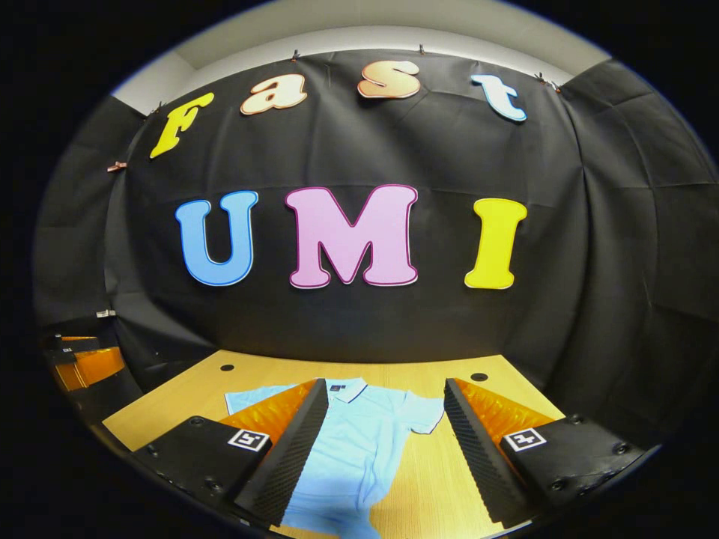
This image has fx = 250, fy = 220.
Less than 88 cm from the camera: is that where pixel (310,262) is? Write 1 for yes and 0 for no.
1
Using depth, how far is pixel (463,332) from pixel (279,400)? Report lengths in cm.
68.9 cm
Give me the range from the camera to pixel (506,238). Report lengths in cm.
59.0 cm
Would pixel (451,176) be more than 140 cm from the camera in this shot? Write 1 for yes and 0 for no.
0
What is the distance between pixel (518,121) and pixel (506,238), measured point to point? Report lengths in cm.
48.0 cm
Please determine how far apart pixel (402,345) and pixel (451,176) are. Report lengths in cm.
58.7 cm
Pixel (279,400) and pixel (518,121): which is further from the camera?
Pixel (518,121)
